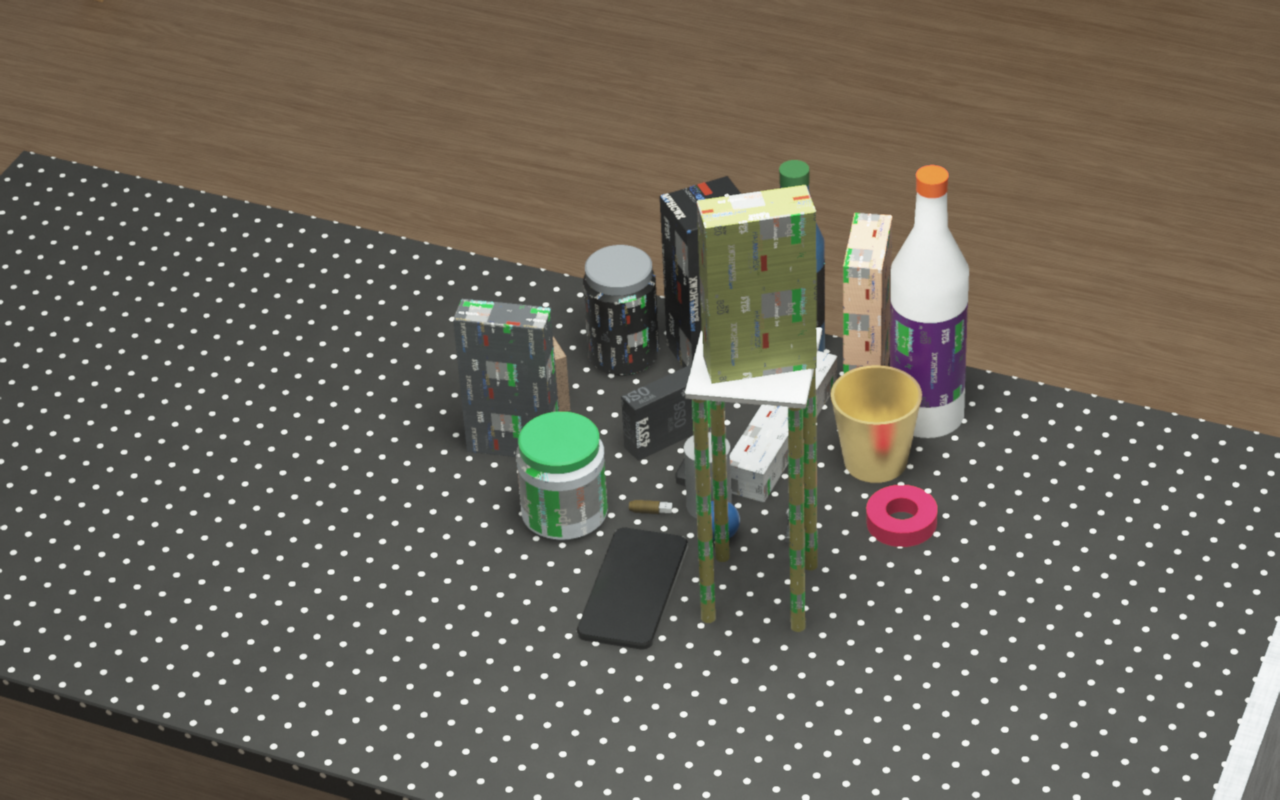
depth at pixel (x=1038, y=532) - 2.98 m.
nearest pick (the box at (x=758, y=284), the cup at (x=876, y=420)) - The box.
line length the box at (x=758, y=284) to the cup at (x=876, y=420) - 0.45 m.
